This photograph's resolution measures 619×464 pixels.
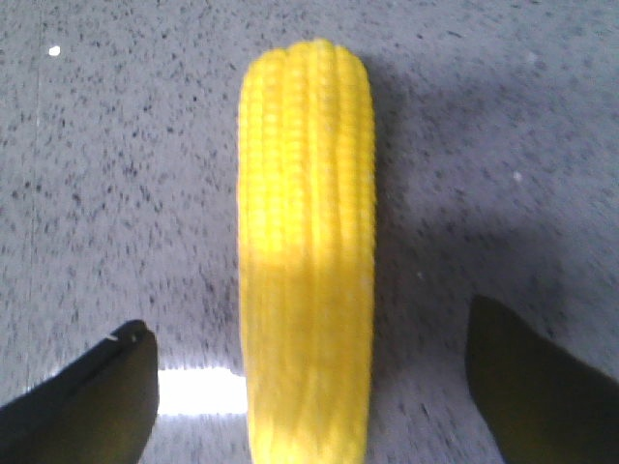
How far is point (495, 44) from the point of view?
0.208 metres

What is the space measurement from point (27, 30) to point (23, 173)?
0.066 meters

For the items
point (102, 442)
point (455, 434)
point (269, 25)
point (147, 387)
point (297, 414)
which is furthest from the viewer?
point (269, 25)

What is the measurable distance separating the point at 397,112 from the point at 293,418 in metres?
0.130

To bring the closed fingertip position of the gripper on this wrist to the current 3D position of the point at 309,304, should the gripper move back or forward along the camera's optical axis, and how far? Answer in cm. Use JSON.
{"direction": "forward", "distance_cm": 3.9}

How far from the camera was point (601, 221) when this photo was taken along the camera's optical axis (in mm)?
198

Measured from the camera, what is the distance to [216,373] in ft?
0.648

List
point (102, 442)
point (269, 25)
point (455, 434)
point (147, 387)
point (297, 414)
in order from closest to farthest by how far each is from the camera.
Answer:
point (102, 442) → point (147, 387) → point (297, 414) → point (455, 434) → point (269, 25)

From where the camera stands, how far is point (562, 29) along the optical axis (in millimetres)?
208

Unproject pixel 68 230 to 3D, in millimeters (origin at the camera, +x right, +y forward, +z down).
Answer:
(-102, 206, 4)

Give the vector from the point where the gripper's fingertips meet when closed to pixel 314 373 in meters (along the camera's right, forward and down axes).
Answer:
(0.000, 0.037, 0.017)

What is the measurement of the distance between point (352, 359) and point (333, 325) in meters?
0.014

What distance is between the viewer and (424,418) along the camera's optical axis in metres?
0.193

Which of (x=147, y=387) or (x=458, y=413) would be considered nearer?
(x=147, y=387)

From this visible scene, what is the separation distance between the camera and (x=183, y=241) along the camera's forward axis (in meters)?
0.204

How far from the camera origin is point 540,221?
0.199m

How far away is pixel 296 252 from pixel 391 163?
0.071m

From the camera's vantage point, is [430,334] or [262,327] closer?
[262,327]

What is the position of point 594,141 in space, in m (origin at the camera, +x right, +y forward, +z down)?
(0.121, 0.202, -0.033)

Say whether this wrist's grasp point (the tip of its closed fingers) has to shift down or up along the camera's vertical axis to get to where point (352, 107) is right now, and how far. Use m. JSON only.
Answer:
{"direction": "up", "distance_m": 0.071}

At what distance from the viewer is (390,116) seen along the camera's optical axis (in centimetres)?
20.6

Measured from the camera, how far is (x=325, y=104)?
161 millimetres

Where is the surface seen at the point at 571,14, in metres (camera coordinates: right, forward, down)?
(0.115, 0.209, -0.089)

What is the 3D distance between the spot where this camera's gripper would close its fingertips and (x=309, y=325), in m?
0.039

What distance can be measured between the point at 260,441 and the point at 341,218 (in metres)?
0.078

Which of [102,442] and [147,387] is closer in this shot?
[102,442]

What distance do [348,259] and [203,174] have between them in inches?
3.23
